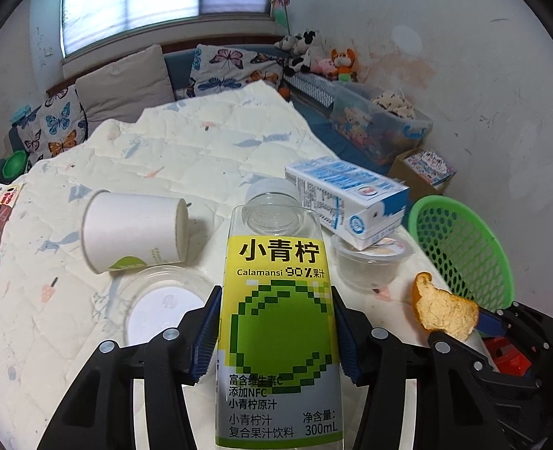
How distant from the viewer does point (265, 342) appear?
0.272ft

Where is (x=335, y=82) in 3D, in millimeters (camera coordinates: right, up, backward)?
(283, 679, -900)

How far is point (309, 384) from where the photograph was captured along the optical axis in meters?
0.07

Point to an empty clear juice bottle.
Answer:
(277, 307)

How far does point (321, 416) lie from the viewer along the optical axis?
0.207 feet

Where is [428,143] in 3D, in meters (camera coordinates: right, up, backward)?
(0.701, 0.381, -0.826)

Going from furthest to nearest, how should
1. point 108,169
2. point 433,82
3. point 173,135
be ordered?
1. point 433,82
2. point 173,135
3. point 108,169

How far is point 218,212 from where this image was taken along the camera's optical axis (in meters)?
0.23

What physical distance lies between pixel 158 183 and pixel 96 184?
0.362ft

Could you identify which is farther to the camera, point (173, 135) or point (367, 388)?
point (173, 135)

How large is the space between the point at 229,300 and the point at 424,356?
8.5 centimetres

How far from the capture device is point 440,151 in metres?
0.78

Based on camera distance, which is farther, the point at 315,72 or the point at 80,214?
the point at 315,72

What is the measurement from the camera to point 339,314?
9.3cm

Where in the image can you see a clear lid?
(163, 304)

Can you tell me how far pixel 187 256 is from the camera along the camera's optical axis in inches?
7.46

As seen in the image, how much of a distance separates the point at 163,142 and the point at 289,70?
4.370 ft

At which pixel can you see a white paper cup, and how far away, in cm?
(134, 230), 14.0 cm

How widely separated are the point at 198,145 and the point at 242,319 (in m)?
0.29

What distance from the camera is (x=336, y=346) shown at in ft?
0.28
